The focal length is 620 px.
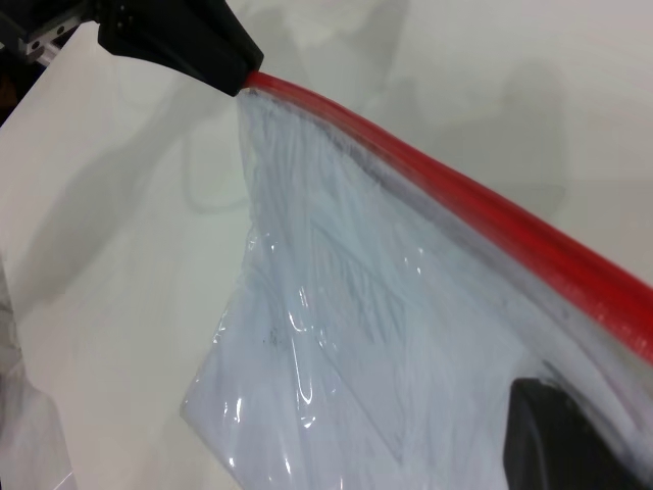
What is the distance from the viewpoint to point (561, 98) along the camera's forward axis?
319 millimetres

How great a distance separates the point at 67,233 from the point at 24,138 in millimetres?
195

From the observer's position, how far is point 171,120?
1.762ft

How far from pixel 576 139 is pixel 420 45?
0.13 m

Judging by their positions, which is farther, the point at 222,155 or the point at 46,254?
the point at 46,254

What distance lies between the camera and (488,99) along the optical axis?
1.137ft

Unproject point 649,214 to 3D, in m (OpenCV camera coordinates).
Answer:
(0.143, -0.015, 0.272)

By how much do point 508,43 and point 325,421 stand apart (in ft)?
0.76

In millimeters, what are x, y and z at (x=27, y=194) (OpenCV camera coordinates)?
(-305, -58, 651)

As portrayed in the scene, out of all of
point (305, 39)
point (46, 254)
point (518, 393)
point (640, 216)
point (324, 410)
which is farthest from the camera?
point (46, 254)

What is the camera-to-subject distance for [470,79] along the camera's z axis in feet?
1.18

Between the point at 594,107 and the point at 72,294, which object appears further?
the point at 72,294

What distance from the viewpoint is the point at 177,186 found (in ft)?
1.64

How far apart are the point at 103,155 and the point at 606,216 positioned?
1.499ft

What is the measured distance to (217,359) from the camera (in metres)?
0.40

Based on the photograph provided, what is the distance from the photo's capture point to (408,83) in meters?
0.39

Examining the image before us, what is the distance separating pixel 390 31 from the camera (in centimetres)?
41.4

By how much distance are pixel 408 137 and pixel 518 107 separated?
0.07 metres

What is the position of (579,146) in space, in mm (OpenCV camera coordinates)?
(125, -50, 303)

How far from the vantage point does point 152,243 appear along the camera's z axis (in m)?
0.49

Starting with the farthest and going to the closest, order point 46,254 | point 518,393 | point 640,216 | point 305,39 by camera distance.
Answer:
point 46,254
point 305,39
point 640,216
point 518,393

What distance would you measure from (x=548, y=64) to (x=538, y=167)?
61mm
